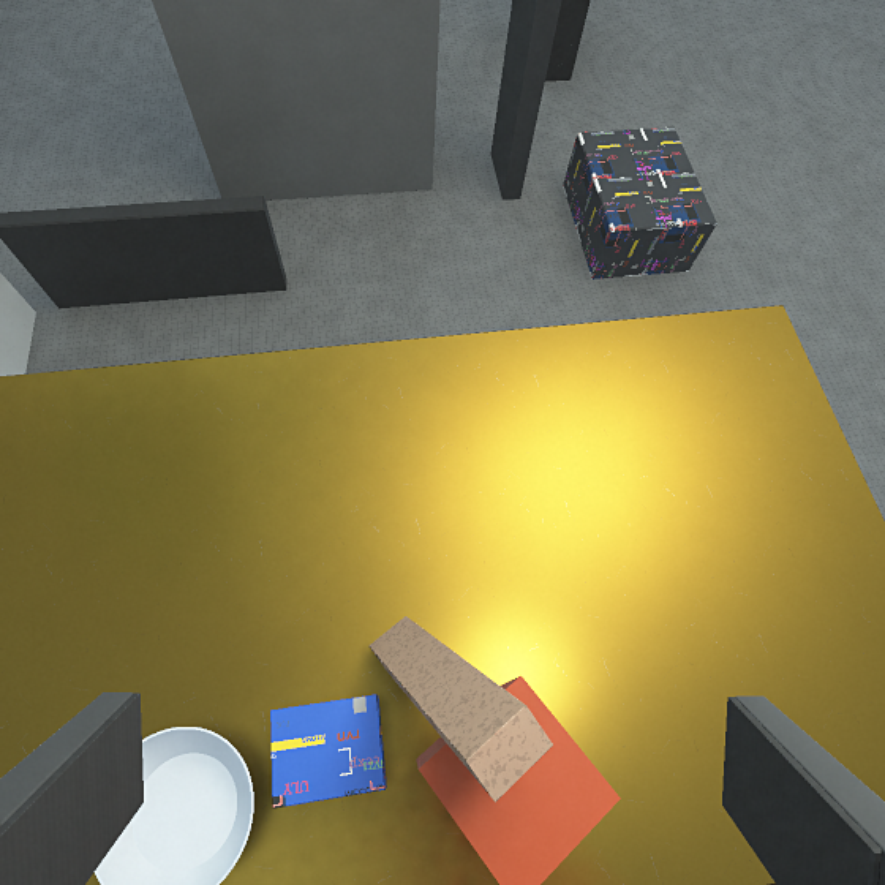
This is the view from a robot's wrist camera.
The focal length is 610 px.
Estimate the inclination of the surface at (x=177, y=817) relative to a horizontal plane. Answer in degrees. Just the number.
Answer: 0
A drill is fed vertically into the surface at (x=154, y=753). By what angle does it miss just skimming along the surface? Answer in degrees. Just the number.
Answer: 33
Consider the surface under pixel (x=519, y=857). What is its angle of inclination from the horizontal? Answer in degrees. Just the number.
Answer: 0
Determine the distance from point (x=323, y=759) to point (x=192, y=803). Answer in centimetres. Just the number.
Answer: 11.6
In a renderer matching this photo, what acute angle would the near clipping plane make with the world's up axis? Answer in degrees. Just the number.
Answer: 64
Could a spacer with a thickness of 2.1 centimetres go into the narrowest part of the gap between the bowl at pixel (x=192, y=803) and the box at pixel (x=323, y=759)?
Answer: no
